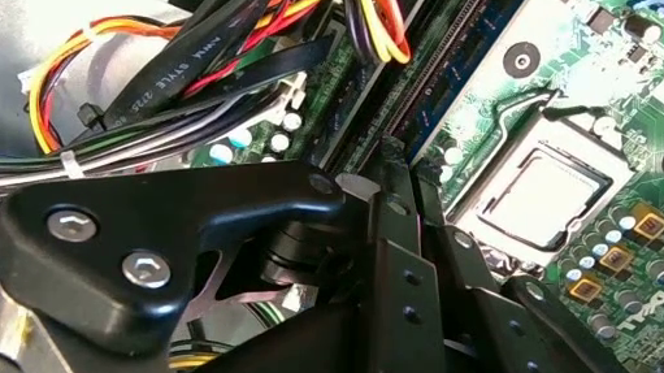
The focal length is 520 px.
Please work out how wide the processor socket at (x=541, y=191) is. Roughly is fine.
My estimate is 5 cm.
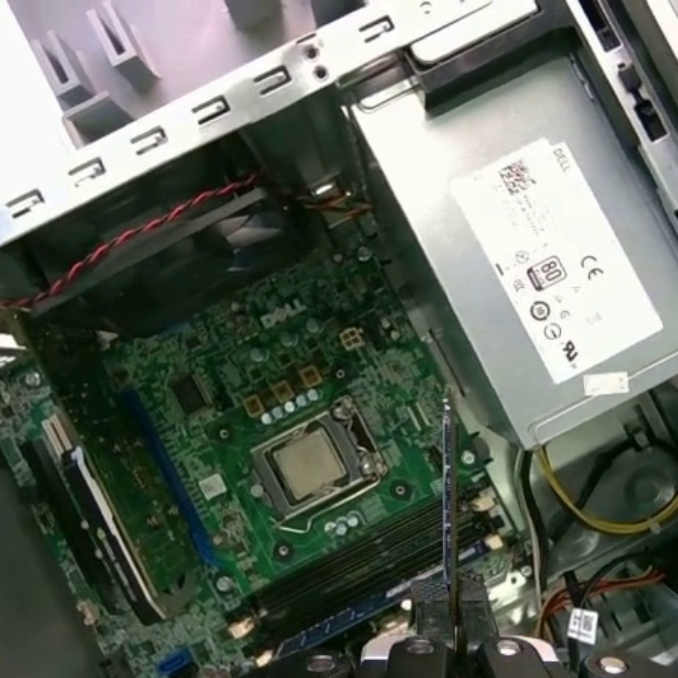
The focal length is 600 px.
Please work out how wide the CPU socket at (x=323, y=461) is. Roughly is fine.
My estimate is 7 cm.
